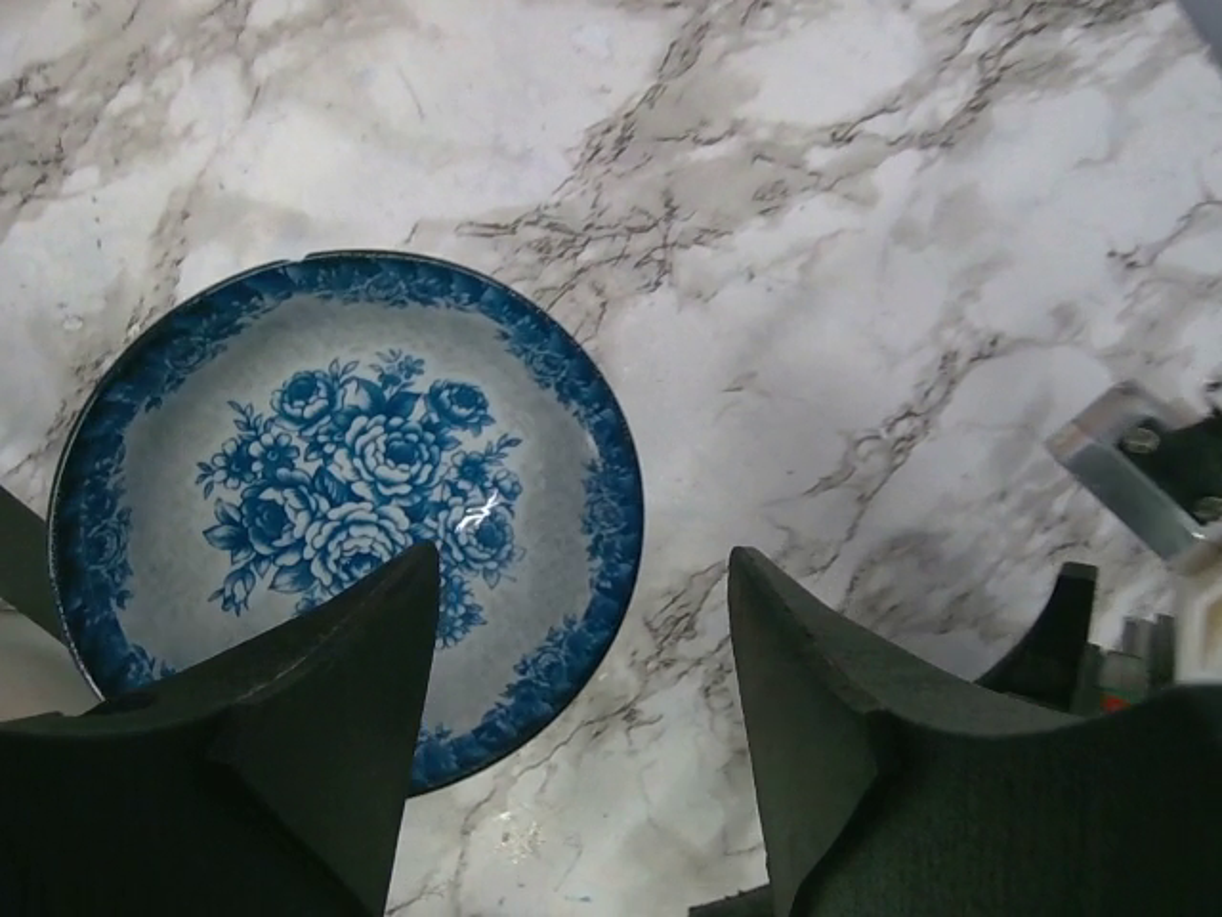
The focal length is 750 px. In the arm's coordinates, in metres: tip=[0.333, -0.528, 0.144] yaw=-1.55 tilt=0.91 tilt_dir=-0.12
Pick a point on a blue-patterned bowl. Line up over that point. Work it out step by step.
Blue-patterned bowl: pixel (337, 409)
Spot straight below the gripper: (562, 546)
Gap right in the image ~ -0.055 m
Gap up in the image ~ 0.034 m
Image right, in the arm's axes = (cos(yaw), sin(yaw)) = (cos(-1.55), sin(-1.55)) = (0.021, -1.000)
Image up, in the arm's axes = (-sin(yaw), cos(yaw)) = (1.000, 0.021)
Move = gap right * image right + gap up * image up = -0.055 * (0.021, -1.000) + 0.034 * (1.000, 0.021) = (0.033, 0.056) m
New position = tip + move = (0.333, -0.528) + (0.033, 0.056) = (0.366, -0.472) m
Length of the move = sqrt(0.033**2 + 0.056**2) = 0.065 m
Lined up to begin with (within 0.02 m)? 0.065 >= 0.02, so no
